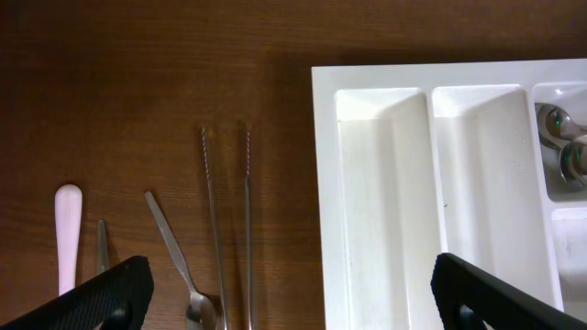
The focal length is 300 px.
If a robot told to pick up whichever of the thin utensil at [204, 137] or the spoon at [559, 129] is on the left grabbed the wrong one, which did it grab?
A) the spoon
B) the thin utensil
A) the spoon
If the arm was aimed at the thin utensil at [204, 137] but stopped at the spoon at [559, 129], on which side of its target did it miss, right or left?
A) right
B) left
A) right
